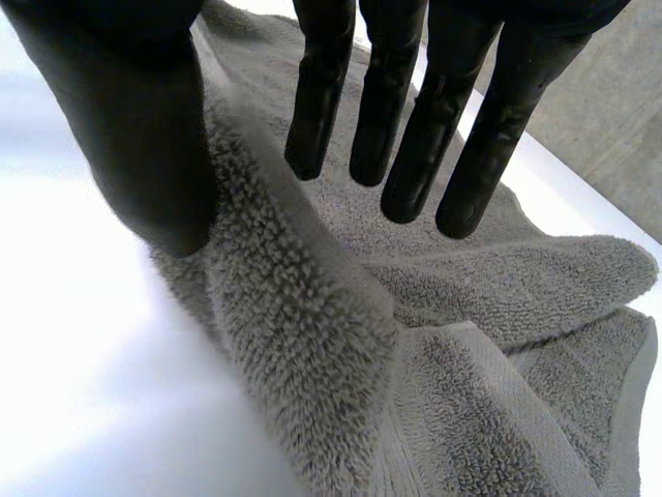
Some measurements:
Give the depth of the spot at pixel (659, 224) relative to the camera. The spot at pixel (659, 224) sits about 56.4 centimeters away.
